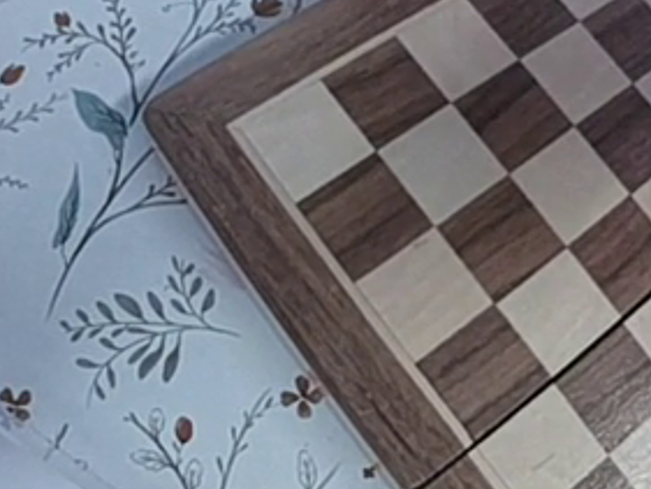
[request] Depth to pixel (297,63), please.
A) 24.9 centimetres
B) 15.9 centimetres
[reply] A
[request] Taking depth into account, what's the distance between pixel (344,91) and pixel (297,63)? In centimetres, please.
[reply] 1.8 centimetres
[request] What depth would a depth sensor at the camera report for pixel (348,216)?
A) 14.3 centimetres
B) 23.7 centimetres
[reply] B
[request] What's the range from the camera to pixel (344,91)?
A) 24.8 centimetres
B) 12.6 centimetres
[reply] A
